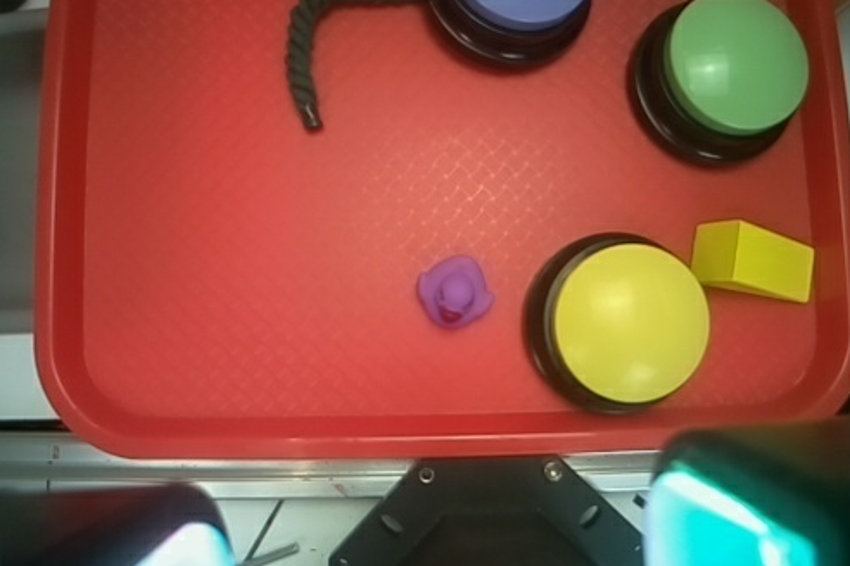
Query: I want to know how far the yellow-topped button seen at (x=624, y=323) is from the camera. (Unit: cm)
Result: 24.6 cm.
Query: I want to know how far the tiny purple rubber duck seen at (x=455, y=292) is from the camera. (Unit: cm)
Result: 25.5 cm.
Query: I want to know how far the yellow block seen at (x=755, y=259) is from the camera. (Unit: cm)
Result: 26.6 cm.
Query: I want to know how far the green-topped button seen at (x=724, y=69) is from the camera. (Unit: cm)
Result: 25.9 cm.
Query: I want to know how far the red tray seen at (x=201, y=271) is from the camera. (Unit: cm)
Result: 28.0 cm.
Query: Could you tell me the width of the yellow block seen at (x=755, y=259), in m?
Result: 0.031 m.
